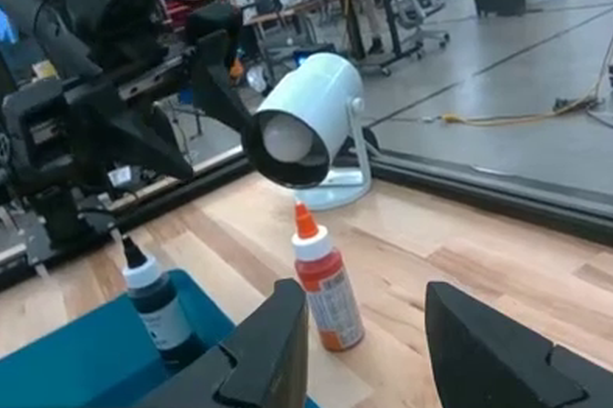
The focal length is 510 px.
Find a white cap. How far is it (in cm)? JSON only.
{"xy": [311, 248], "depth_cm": 35.5}
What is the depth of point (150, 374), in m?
0.430
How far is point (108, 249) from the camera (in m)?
0.707
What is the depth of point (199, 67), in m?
0.367
